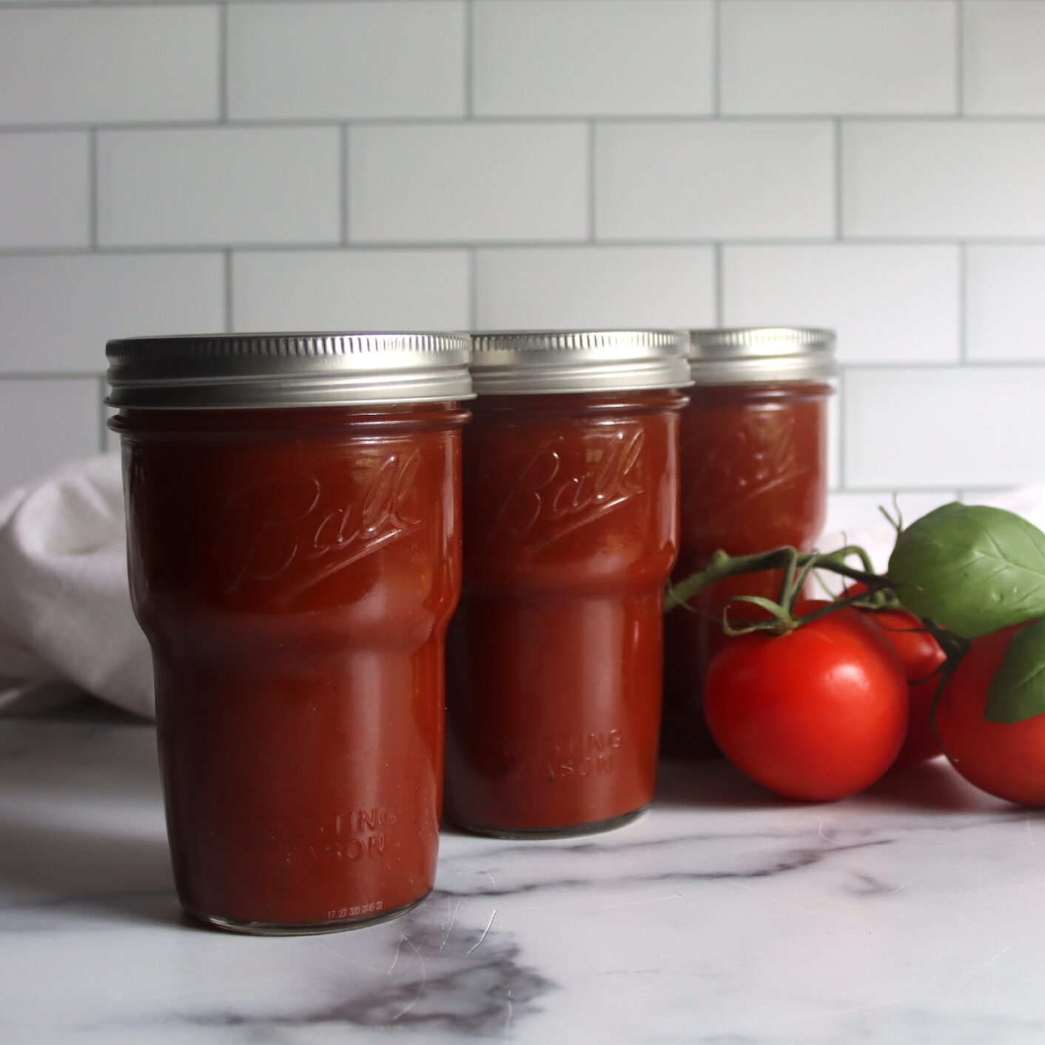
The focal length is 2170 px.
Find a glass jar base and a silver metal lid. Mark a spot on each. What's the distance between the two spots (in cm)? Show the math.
Glass jar base: at (298, 925), depth: about 57.6 cm
Silver metal lid: at (285, 372), depth: about 55.0 cm
Gap across the image: about 14.7 cm
Depth gap = 57.6 - 55.0 = 2.6 cm
Distance = sqrt(gap across the image^2 + depth gap^2) = sqrt(14.7^2 + 2.6^2) = 14.9 cm
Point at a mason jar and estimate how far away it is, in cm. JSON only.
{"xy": [294, 613], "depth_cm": 55.8}
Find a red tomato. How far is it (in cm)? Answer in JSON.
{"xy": [1038, 739], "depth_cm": 66.4}
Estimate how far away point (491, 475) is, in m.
0.634
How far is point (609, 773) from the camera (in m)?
0.666
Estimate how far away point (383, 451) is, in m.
0.565
